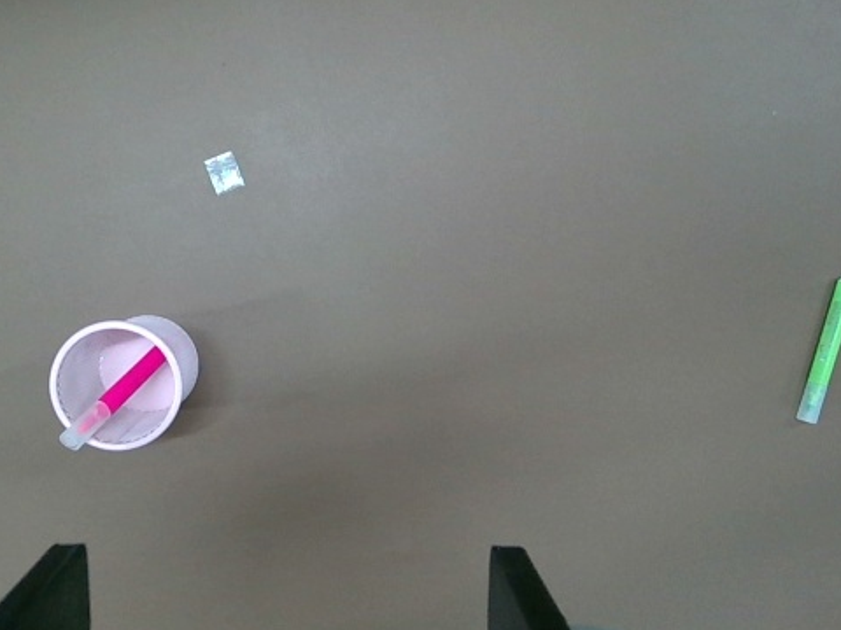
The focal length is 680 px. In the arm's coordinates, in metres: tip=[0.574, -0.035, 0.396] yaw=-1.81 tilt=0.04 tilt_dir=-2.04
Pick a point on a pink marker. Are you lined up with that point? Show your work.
Pink marker: at (144, 368)
Spot straight below the gripper: (306, 334)
Gap right in the picture ≈ -0.120 m
Gap up in the picture ≈ -0.016 m
Picture right, in the arm's axes = (cos(yaw), sin(yaw)) = (cos(-1.81), sin(-1.81)) = (-0.237, -0.972)
Picture up, in the arm's axes = (-sin(yaw), cos(yaw)) = (0.972, -0.237)
Move = gap right × picture right + gap up × picture up = -0.120 × (-0.237, -0.972) + (-0.016) × (0.972, -0.237) = (0.013, 0.120) m
Goal = tip + move = (0.574, -0.035) + (0.013, 0.120) = (0.587, 0.085) m
Length of the move = √(0.013² + 0.120²) = 0.121 m
Lined up (within 0.02 m)? 0.121 ≥ 0.02, so no
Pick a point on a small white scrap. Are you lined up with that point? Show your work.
Small white scrap: at (221, 167)
Spot straight below the gripper: (306, 334)
Gap right in the picture ≈ -0.064 m
Gap up in the picture ≈ 0.137 m
Picture right, in the arm's axes = (cos(yaw), sin(yaw)) = (cos(-1.81), sin(-1.81)) = (-0.237, -0.972)
Picture up, in the arm's axes = (-sin(yaw), cos(yaw)) = (0.972, -0.237)
Move = gap right × picture right + gap up × picture up = -0.064 × (-0.237, -0.972) + 0.137 × (0.972, -0.237) = (0.148, 0.030) m
Goal = tip + move = (0.574, -0.035) + (0.148, 0.030) = (0.722, -0.005) m
Length of the move = √(0.148² + 0.030²) = 0.151 m
Lined up (within 0.02 m)? 0.151 ≥ 0.02, so no
